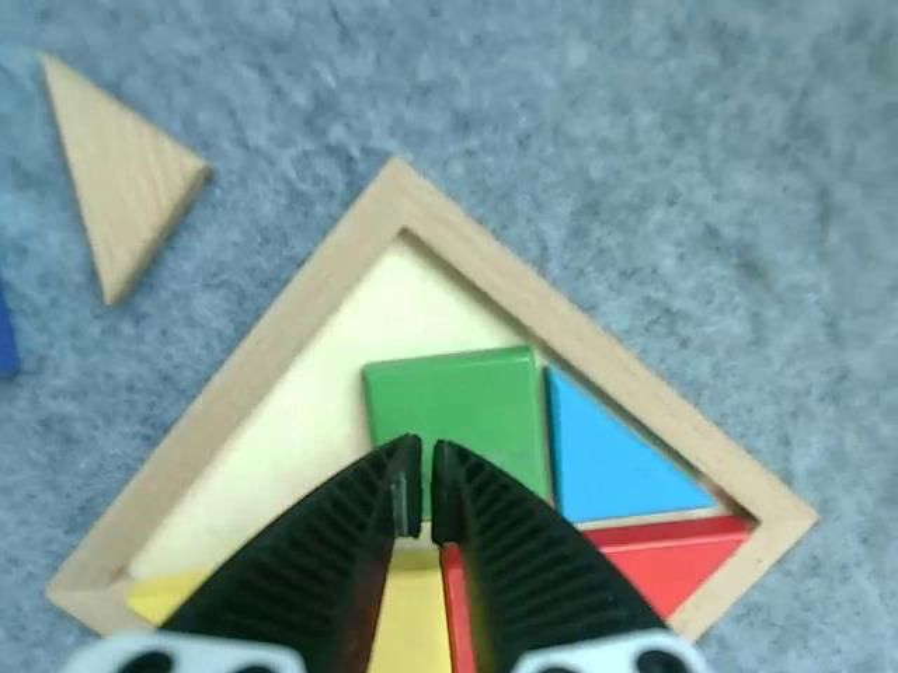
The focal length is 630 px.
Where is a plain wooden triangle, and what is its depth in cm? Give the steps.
Location: (135, 178)
Opposite edges: (73, 180), (189, 149)
Size in pixels = √((189 − 73)² + (180 − 149)²) = 120 px
Actual size ≈ 2.2 cm
Depth = focal length × actual size ÷ size in pixels = 630 × 2.2 ÷ 120 = 11.6 cm
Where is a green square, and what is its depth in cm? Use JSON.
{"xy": [474, 400], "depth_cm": 13.1}
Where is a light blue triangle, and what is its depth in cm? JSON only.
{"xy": [612, 476], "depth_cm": 13.5}
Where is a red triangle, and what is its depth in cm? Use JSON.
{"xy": [665, 560], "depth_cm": 14.0}
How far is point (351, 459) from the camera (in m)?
0.138
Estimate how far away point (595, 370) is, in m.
0.131
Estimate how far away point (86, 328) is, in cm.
13.2
